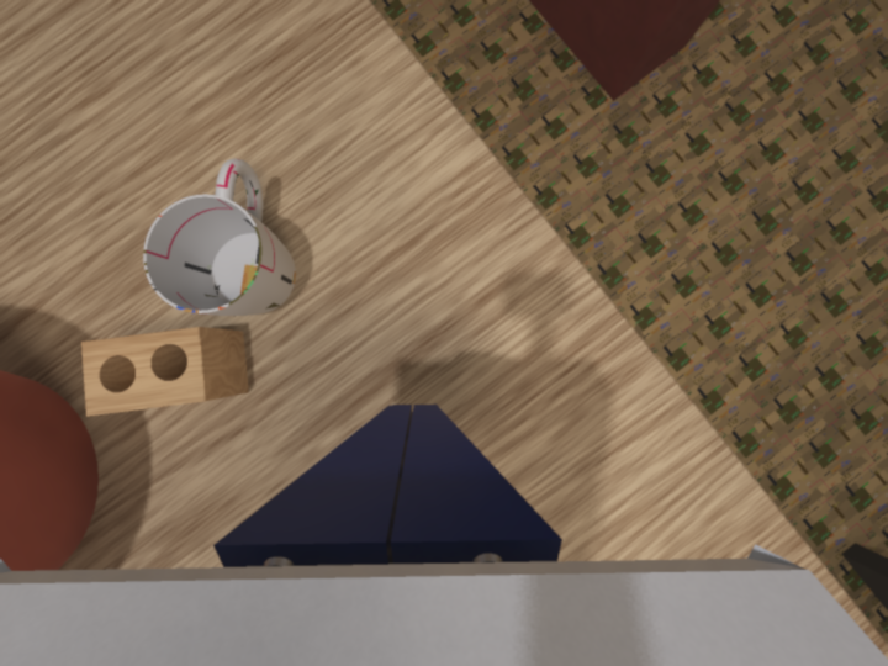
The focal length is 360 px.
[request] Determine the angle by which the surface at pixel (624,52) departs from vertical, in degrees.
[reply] 0
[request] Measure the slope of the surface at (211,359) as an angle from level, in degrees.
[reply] 90
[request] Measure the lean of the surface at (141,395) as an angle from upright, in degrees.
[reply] 90
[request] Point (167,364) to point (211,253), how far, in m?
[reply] 0.083
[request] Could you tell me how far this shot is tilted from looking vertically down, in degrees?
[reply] 3
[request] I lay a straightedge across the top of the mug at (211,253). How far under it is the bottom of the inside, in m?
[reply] 0.052
